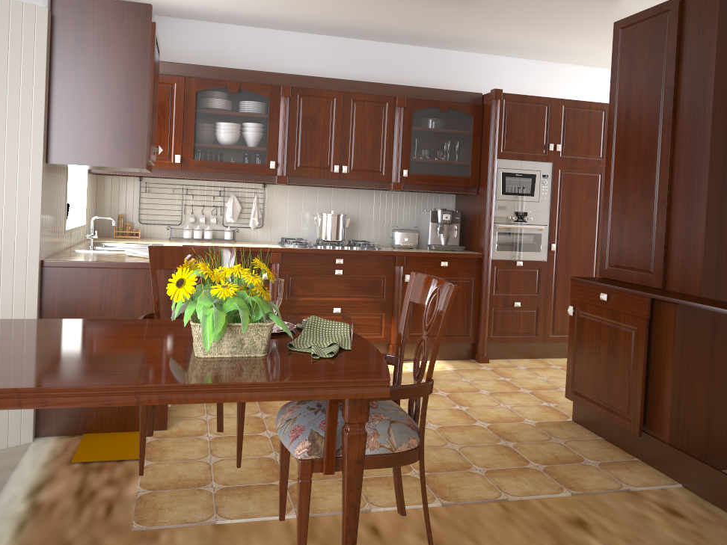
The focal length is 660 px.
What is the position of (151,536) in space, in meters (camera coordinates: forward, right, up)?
(2.30, -0.71, -0.88)

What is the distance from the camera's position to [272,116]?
4.57 m

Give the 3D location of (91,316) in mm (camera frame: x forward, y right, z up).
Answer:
(3121, -1269, -204)

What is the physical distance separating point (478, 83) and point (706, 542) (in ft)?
12.9

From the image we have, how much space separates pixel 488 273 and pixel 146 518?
124 inches

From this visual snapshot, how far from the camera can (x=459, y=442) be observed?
330 cm

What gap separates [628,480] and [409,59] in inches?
141

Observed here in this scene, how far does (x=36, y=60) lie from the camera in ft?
9.38

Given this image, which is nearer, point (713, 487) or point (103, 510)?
point (103, 510)

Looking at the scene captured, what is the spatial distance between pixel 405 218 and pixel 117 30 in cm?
288

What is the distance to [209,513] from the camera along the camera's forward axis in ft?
8.04

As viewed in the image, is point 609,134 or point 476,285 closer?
point 609,134

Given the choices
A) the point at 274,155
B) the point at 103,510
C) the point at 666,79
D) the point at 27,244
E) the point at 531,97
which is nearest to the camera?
the point at 103,510

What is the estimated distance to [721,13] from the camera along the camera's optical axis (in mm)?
2841

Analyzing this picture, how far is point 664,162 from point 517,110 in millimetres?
1918

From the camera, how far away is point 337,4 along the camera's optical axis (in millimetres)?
4235

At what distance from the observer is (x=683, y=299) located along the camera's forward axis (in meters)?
2.84

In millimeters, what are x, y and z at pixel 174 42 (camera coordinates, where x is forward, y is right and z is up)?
(4773, -1394, 1698)

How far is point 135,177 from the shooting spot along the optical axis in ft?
15.8

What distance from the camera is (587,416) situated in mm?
3579

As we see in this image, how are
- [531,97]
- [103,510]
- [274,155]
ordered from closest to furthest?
[103,510] < [274,155] < [531,97]

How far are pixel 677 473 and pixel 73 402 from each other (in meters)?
2.59

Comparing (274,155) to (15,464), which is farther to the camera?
(274,155)
